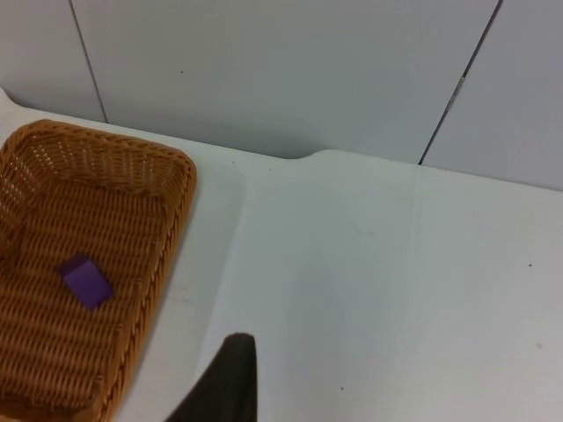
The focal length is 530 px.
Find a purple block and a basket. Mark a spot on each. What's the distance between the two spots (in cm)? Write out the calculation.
Purple block: at (83, 277), depth ≈ 51.5 cm
Basket: at (102, 195), depth ≈ 59.9 cm
Offset in the image plane ≈ 8.4 cm
Depth offset = 59.9 - 51.5 = 8.4 cm
Distance = sqrt(offset in the image plane^2 + depth offset^2) = sqrt(8.4^2 + 8.4^2) = 11.9 cm
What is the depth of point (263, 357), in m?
0.52
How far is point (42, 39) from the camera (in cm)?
60.0
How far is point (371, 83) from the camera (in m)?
0.56
